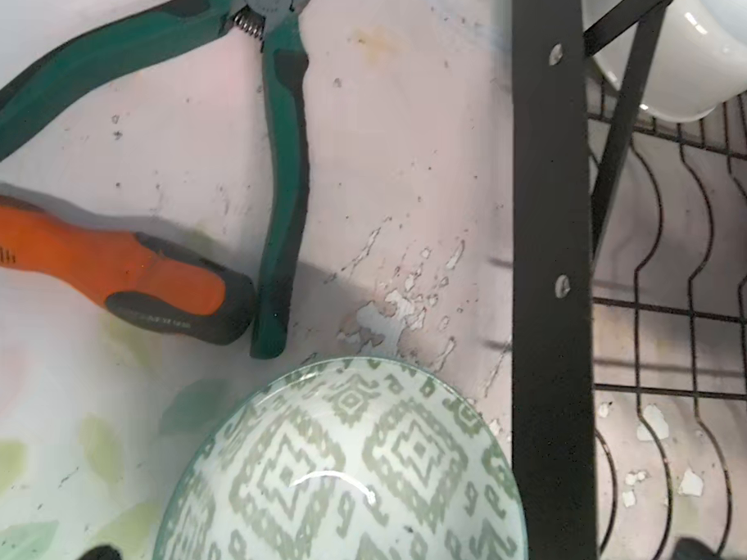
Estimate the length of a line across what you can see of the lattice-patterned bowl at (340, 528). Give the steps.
Actual size ≈ 11.7 cm
Edges: (161, 525), (524, 525)
Apparent size = 524 - 161 = 363 px
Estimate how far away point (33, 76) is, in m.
0.200
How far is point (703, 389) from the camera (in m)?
0.300
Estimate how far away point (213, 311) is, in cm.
19.4
